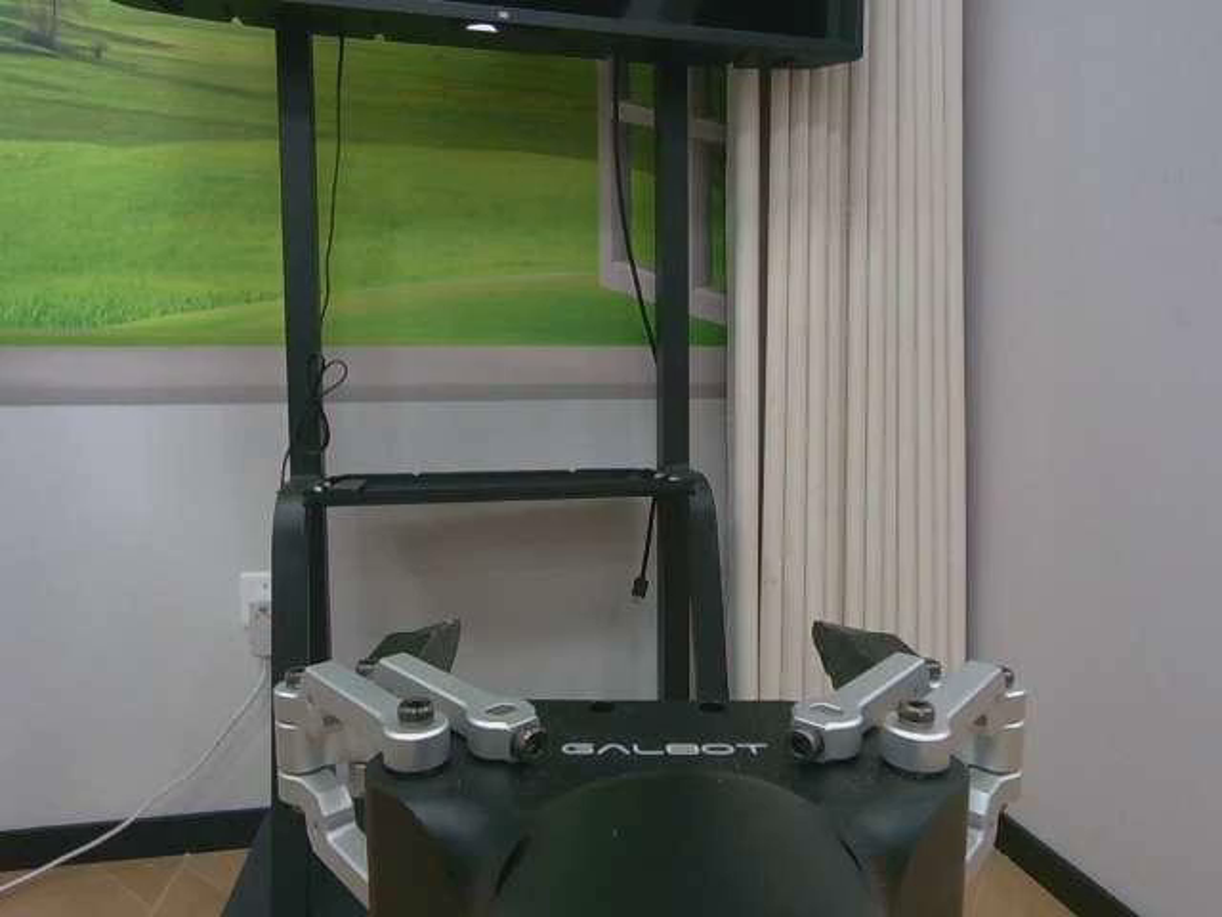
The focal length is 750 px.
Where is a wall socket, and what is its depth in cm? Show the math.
Position in the image: (252, 583)
Edges: (254, 572), (254, 654)
Size in pixels = 654 - 572 = 82 px
Real size ≈ 12.4 cm
Depth = focal length × real size / size in pixels = 750 × 12.4 / 82 = 113.4 cm
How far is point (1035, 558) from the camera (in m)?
1.043
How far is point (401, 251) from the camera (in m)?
1.118
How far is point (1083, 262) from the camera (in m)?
0.951
